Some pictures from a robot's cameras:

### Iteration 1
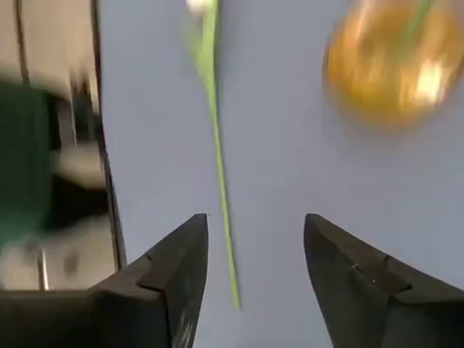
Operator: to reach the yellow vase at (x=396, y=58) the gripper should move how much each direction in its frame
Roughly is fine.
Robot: 68 mm to the right; 56 mm up; 59 mm forward.
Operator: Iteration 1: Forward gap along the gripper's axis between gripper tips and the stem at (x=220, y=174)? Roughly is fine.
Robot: About 189 mm.

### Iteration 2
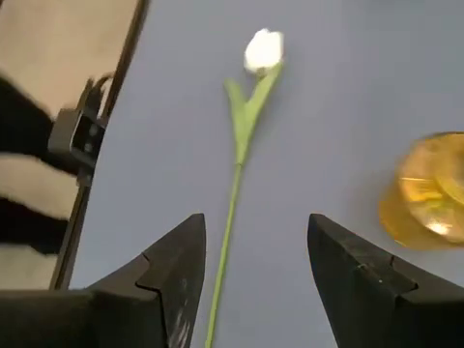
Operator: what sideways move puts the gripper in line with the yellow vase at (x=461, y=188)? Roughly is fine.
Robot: 114 mm to the right.
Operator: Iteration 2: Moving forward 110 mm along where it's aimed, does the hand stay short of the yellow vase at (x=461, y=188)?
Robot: No.
